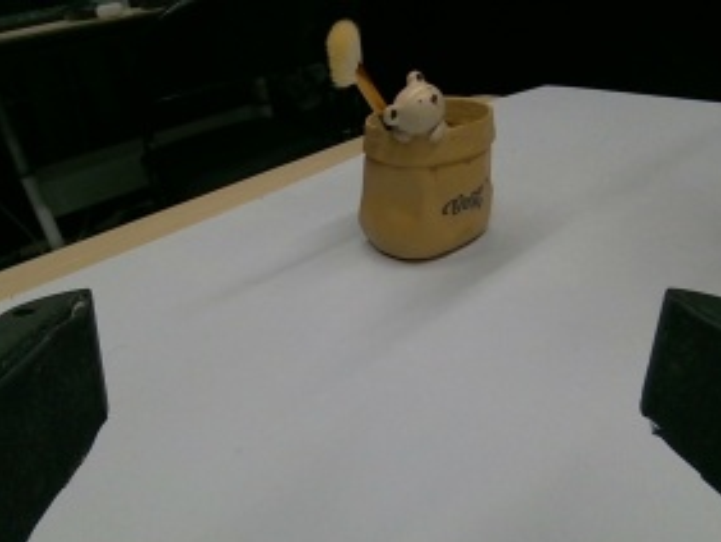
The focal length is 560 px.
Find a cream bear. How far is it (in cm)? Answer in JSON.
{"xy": [412, 118], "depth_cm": 28.8}
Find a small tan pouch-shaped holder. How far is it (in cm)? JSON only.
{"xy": [428, 185], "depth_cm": 31.3}
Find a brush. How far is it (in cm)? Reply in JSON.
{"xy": [343, 37], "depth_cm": 25.4}
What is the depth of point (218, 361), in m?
0.279
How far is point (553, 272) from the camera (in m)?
0.314
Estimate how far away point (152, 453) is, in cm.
23.2
